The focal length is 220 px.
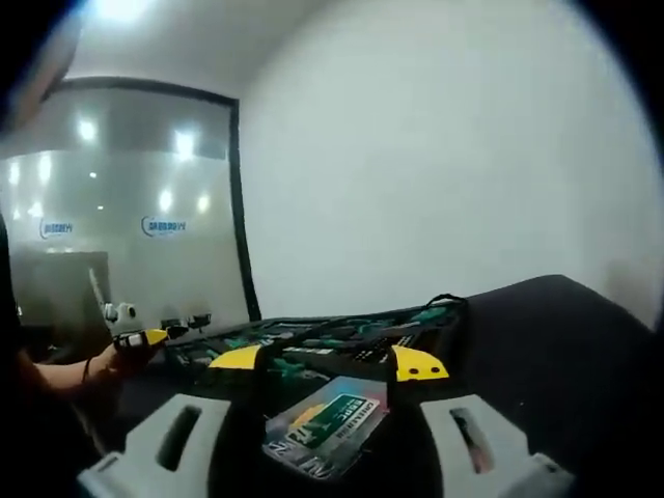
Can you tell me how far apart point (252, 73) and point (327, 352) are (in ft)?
5.98

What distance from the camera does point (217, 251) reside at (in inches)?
41.15

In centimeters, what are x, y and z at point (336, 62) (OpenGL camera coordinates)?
(1.8, 82.2, -70.6)

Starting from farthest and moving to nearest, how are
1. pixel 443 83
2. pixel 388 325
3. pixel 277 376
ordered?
1. pixel 443 83
2. pixel 388 325
3. pixel 277 376

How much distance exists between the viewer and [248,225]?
1128 millimetres

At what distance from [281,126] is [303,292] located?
79.6 centimetres

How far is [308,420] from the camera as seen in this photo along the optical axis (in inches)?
4.83

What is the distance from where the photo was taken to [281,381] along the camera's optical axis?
205mm

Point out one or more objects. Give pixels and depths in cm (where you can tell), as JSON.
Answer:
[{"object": "flat packet", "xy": [327, 420], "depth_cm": 12.0}, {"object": "black table", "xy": [565, 342]}]

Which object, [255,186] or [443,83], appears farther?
[255,186]

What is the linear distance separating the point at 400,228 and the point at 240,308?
912 mm

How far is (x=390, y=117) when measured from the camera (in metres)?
0.59

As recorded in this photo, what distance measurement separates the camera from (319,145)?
78.9 cm

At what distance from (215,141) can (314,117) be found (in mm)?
758

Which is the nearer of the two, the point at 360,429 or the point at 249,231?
the point at 360,429

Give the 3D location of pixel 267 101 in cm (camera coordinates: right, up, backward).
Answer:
(-38.4, 87.2, -103.4)

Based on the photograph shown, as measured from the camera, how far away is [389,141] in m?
0.60

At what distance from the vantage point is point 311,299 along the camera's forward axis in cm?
84.6
